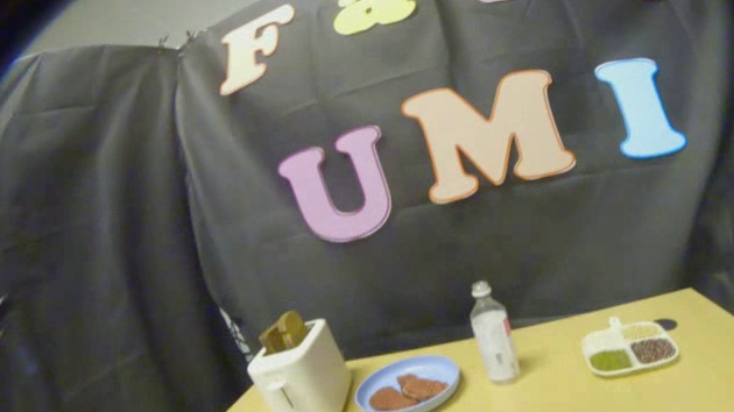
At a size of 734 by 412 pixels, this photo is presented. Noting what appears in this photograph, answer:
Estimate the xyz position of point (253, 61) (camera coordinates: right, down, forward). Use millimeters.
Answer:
(-424, -577, 1168)

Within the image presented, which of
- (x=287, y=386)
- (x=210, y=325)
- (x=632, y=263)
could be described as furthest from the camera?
(x=210, y=325)

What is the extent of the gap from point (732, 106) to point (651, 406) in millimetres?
890

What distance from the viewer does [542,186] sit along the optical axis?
2.763 ft

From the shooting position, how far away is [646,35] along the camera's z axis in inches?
29.03

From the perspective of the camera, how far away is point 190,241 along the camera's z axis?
4.195ft

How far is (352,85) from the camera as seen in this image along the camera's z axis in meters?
1.034

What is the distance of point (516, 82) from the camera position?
872mm

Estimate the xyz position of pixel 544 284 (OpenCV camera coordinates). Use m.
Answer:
(0.429, 0.212, 0.836)

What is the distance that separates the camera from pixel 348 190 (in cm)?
103.4

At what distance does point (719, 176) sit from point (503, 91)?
59.5 cm

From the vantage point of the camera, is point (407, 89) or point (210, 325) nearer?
point (407, 89)

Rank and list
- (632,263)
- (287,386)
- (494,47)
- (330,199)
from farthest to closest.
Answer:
1. (330,199)
2. (494,47)
3. (632,263)
4. (287,386)

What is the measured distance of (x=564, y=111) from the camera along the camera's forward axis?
0.825 metres

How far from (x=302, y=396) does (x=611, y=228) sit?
792mm

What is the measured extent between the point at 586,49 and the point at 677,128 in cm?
33.0

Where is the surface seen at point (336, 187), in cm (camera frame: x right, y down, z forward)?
(-8.6, -5.8, 104.8)

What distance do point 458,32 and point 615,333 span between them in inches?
36.54

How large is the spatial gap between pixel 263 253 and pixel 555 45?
3.404 feet

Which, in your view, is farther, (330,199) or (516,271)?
(330,199)

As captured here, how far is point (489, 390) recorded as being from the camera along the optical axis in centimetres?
52.9

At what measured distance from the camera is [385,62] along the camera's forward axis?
1002 mm

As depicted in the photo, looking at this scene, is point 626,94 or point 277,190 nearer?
point 626,94
